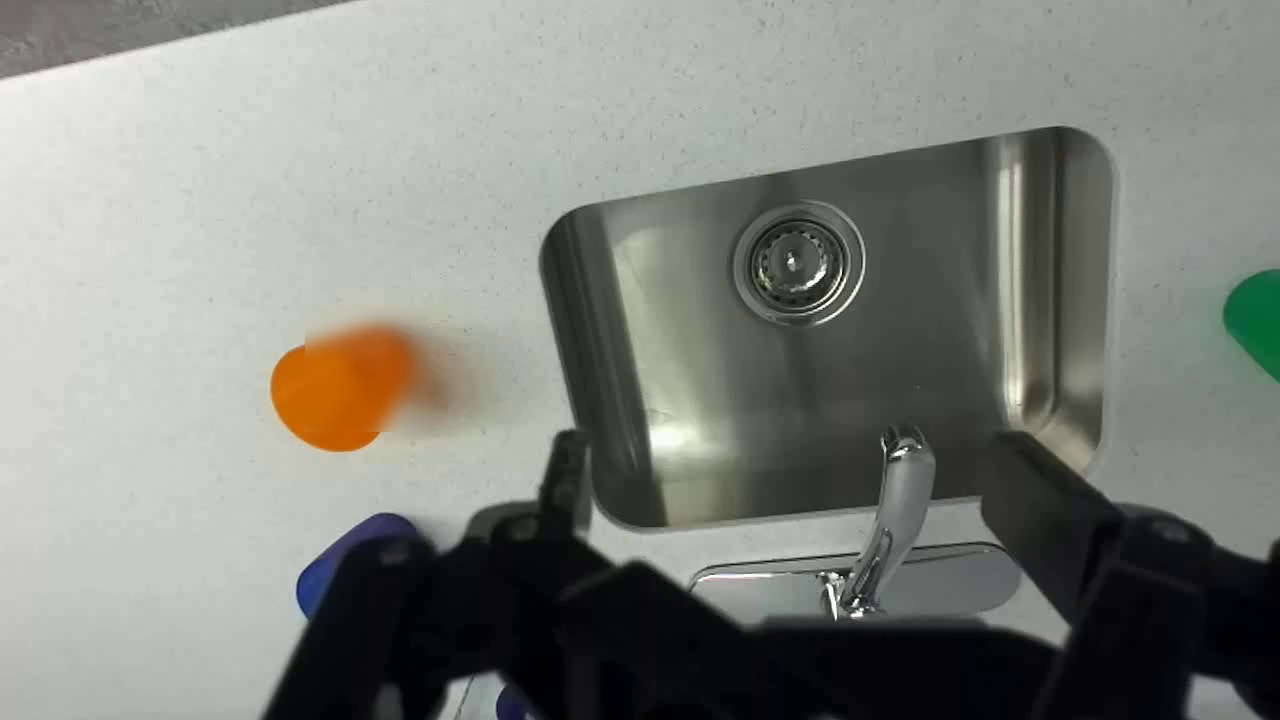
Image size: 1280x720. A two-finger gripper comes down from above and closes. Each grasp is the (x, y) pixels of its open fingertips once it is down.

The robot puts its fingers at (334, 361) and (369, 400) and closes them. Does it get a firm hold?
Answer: No

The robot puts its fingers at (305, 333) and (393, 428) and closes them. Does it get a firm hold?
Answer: Yes

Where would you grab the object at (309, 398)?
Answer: [[307, 332], [395, 426]]

